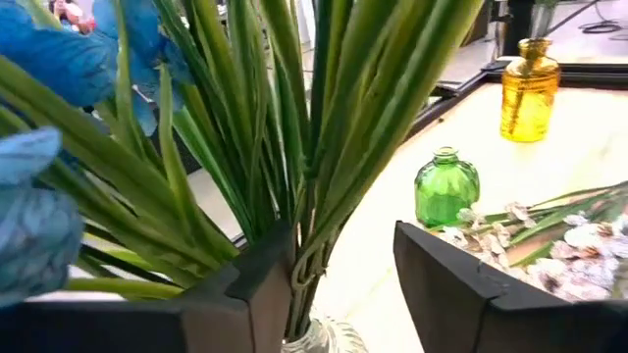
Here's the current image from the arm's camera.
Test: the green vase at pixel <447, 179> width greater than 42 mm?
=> yes
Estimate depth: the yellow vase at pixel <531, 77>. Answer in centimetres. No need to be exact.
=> 41 cm, roughly.
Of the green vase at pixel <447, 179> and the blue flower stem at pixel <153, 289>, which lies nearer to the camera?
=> It looks like the blue flower stem is nearer.
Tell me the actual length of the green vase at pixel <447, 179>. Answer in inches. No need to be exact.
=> About 3 in, I think.
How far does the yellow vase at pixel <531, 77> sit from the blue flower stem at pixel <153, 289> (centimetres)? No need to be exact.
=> The distance is about 48 cm.
